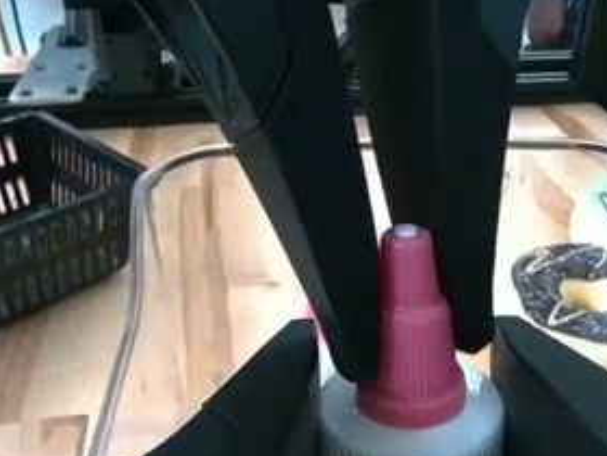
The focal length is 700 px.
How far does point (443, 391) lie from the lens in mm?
87

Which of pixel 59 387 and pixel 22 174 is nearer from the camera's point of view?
pixel 59 387

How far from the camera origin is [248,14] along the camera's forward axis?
0.241 ft

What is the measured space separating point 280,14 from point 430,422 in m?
0.05

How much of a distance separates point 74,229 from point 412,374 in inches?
10.23

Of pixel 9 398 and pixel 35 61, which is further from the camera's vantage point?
pixel 35 61

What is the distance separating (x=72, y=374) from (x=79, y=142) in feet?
0.42

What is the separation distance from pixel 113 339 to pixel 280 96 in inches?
10.05

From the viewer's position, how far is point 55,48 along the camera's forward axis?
0.56 metres

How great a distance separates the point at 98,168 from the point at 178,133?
0.15 m

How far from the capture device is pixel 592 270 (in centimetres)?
30.3

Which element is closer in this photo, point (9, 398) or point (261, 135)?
point (261, 135)

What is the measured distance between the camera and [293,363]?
0.09 m

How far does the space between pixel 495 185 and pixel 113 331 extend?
25.9cm

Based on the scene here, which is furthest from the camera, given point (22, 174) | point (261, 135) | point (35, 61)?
point (35, 61)

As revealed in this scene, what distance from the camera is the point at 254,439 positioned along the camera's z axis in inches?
2.67

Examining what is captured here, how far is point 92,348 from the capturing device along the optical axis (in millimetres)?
306

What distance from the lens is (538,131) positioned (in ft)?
1.65

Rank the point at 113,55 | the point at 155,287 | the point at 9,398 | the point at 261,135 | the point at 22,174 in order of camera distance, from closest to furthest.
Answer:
1. the point at 261,135
2. the point at 9,398
3. the point at 155,287
4. the point at 22,174
5. the point at 113,55

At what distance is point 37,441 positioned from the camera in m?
0.26

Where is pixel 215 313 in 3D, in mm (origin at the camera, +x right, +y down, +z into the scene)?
(-40, 39, 326)

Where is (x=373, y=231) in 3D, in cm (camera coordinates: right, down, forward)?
(0.8, 0.0, 8.2)

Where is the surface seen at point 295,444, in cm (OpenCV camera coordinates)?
(-0.1, 2.2, 7.1)
